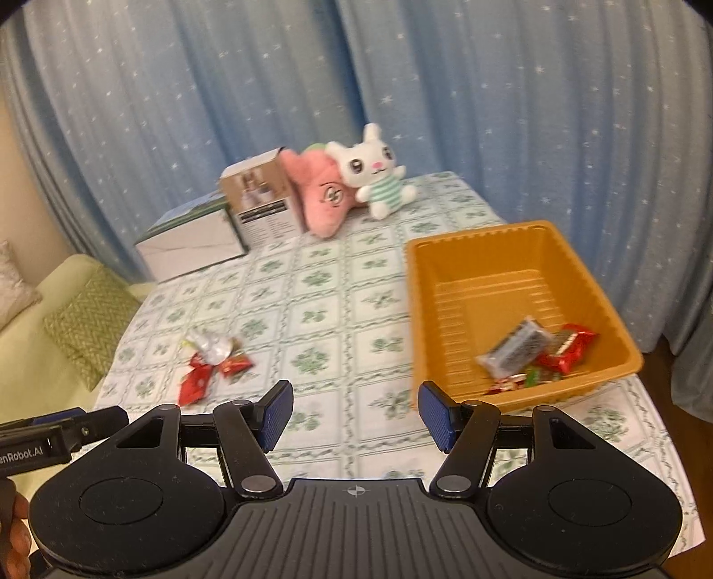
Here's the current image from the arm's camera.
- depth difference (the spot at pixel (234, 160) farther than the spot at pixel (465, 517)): 36.8 in
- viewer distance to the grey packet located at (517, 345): 13.0 in
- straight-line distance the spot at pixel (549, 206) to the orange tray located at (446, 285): 24.6 in
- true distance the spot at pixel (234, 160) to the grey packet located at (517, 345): 40.2 in
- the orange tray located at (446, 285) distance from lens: 18.6 in
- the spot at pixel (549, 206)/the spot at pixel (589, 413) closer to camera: The spot at pixel (589, 413)
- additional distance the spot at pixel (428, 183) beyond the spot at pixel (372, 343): 13.7 in
